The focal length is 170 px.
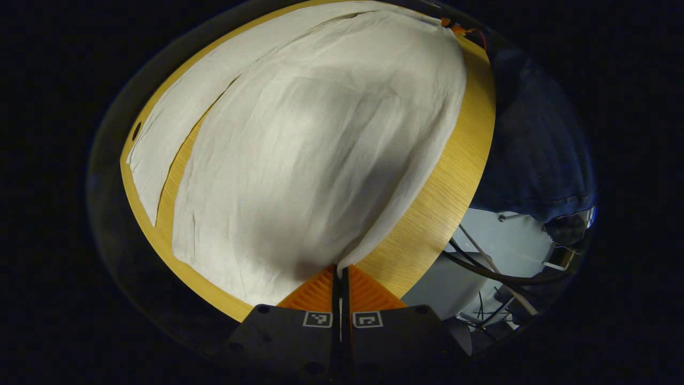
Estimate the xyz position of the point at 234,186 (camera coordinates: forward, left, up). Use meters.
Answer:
(0.136, 0.099, 0.009)

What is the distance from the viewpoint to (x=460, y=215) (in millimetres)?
132

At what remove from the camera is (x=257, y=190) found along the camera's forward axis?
136 mm

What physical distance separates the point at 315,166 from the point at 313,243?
2.86 inches

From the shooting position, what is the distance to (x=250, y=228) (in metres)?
0.137

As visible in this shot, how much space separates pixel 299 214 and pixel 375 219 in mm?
63

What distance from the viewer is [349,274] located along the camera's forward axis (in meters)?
0.120

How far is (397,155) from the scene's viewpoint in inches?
5.27

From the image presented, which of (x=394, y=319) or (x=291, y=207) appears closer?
(x=394, y=319)

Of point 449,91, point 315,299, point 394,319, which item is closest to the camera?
point 394,319

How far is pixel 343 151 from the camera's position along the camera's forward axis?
13.5cm

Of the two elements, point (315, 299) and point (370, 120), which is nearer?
point (315, 299)

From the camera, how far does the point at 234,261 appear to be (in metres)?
0.137

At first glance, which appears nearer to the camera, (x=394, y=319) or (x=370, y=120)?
(x=394, y=319)

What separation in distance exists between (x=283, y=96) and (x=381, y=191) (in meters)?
0.137

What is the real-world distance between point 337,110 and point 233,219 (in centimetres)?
14.7

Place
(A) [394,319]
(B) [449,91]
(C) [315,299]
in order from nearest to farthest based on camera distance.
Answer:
(A) [394,319]
(C) [315,299]
(B) [449,91]

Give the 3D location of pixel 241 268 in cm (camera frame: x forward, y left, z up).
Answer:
(13.8, 10.1, -8.4)

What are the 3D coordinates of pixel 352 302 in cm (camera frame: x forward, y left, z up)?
(8.2, -0.7, -7.2)

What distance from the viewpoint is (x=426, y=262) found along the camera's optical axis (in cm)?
13.5

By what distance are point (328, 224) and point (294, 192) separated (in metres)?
0.041

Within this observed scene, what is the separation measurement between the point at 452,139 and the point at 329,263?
172mm

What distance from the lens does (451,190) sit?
13.1 cm
